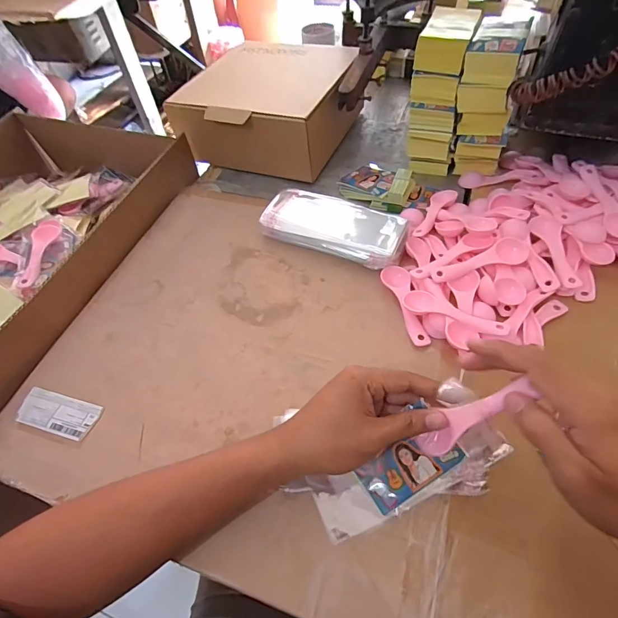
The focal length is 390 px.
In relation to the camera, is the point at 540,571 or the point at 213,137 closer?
the point at 540,571

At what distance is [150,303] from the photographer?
500mm

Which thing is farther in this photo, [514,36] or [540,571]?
[514,36]

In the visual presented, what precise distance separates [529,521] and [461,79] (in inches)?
19.94

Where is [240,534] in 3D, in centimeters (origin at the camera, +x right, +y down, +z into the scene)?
(-6.1, 20.0, 34.2)

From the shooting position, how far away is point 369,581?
1.031ft

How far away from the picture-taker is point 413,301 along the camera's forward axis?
44.1cm

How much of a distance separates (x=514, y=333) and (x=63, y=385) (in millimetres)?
505

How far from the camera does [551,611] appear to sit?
29.6cm

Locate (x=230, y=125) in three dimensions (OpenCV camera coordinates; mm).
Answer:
(-121, -286, 600)

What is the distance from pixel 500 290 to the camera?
0.442 meters

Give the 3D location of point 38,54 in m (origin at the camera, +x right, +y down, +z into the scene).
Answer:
(-1.153, -1.086, 1.649)

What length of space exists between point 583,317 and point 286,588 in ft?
1.346

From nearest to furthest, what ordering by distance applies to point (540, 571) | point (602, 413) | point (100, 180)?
point (602, 413), point (540, 571), point (100, 180)

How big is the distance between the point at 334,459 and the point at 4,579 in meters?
0.245

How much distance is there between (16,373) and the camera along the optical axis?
0.438 m

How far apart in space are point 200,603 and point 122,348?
14.10 inches

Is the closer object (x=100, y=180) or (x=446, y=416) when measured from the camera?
(x=446, y=416)

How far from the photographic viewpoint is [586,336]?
420 mm

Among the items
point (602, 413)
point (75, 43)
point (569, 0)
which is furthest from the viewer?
point (75, 43)

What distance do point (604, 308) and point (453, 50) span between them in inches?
14.18

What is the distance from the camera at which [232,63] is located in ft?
2.239

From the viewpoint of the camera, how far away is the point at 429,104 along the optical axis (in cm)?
53.6
